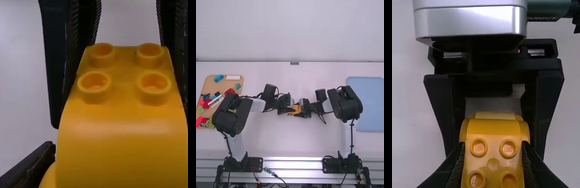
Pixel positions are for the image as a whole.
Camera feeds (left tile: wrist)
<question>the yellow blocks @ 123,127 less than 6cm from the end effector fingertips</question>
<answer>Yep</answer>
